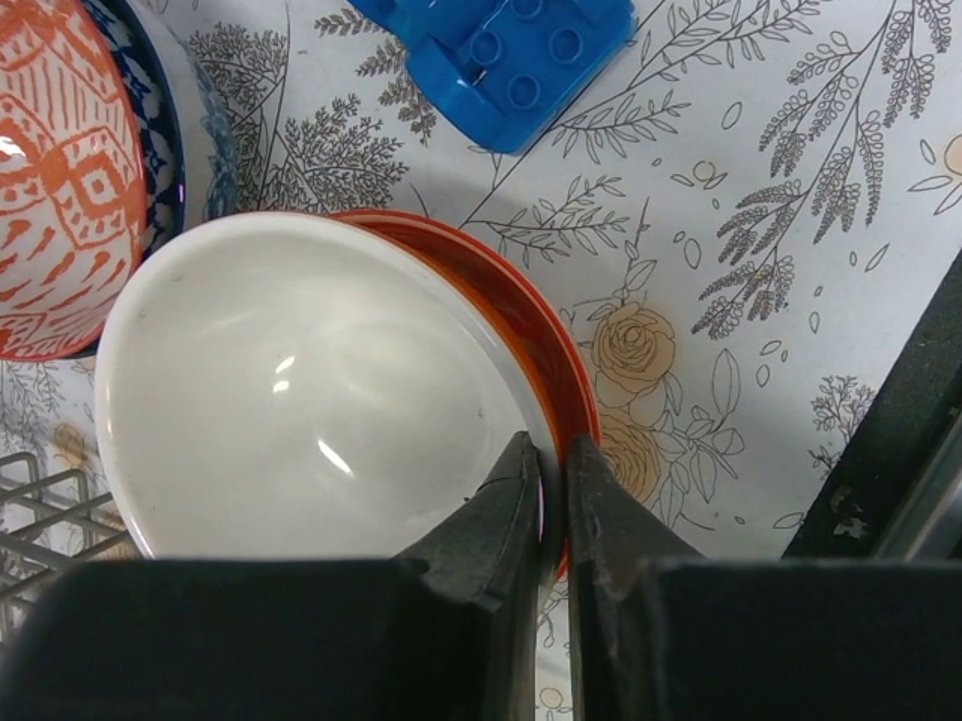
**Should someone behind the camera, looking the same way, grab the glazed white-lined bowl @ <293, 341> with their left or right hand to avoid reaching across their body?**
left

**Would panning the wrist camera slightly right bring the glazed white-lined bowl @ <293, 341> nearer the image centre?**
no

